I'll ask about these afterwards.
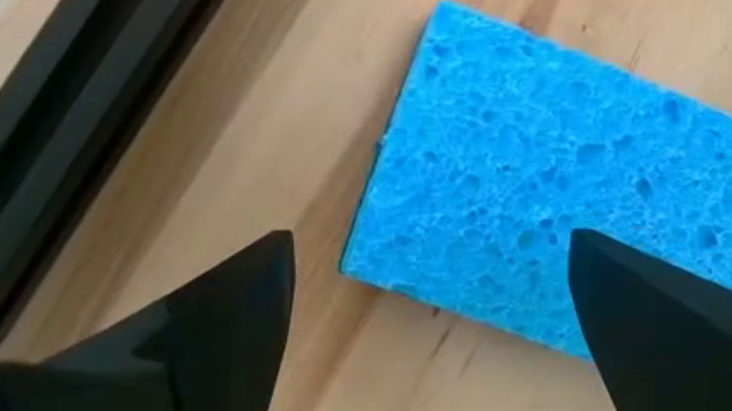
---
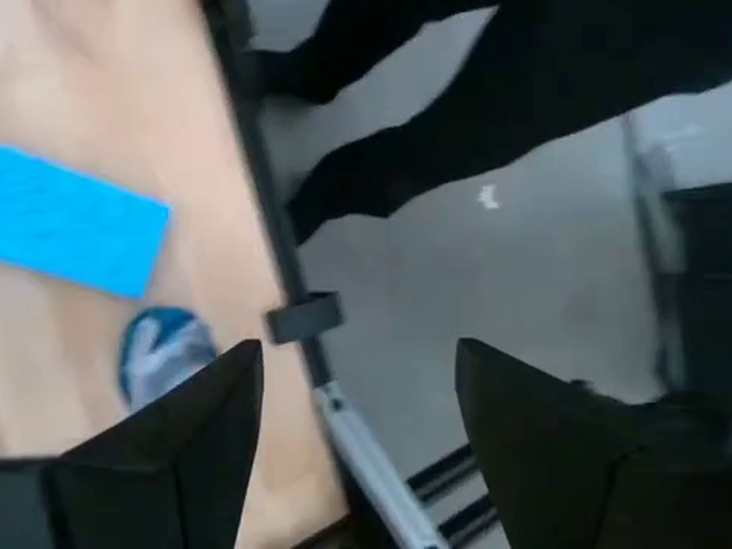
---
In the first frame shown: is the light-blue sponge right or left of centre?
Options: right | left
right
